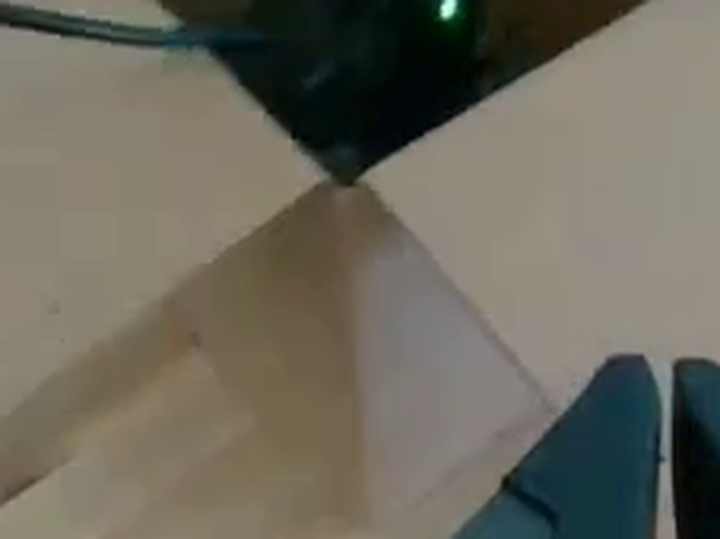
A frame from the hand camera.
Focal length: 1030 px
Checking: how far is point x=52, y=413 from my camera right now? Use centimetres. Approx. 56.5 cm.
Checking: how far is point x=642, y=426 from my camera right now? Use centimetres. Approx. 8.4 cm.
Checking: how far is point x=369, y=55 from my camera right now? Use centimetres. Approx. 38.9 cm.
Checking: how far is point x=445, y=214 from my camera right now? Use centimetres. Approx. 24.8 cm.
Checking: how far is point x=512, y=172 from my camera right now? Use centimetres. Approx. 25.6 cm.
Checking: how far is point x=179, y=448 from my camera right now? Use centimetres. Approx. 55.1 cm.
